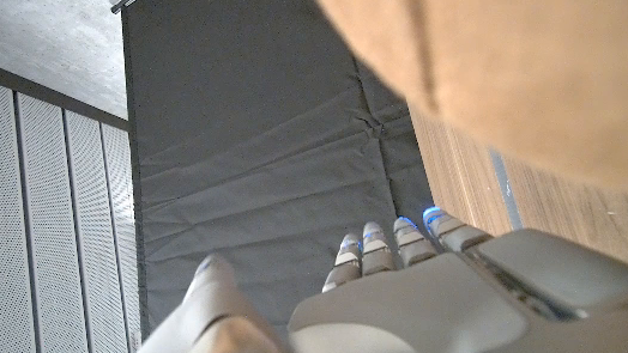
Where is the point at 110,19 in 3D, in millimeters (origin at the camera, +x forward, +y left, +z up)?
(1123, 830, 582)

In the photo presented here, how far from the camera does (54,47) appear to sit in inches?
45.54

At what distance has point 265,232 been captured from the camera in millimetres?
699

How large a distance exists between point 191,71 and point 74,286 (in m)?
1.125

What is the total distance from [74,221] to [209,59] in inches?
43.46

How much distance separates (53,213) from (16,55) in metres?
0.632

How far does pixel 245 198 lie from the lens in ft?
2.394

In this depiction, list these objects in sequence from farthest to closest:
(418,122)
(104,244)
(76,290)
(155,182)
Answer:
1. (104,244)
2. (76,290)
3. (155,182)
4. (418,122)

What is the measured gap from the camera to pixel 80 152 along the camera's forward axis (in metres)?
1.408

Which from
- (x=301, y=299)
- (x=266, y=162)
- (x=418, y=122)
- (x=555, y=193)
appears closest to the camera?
(x=555, y=193)

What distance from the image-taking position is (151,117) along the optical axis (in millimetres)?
892

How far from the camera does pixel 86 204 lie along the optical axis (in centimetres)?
135.6

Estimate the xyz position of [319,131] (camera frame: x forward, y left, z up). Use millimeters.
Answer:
(682, -12, 102)

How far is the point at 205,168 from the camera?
78.3 cm

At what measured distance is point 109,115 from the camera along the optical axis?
5.366ft

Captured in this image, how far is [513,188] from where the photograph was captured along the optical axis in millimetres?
231

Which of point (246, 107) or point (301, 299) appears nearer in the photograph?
point (301, 299)

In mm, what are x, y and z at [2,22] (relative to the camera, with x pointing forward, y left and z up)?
(1017, 1162, 525)

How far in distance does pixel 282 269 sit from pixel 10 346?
1.166m

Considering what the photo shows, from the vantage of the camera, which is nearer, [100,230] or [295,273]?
[295,273]

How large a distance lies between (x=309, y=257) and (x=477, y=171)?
1.471 ft

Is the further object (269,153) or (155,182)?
(155,182)

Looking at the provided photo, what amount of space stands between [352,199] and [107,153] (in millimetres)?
1608
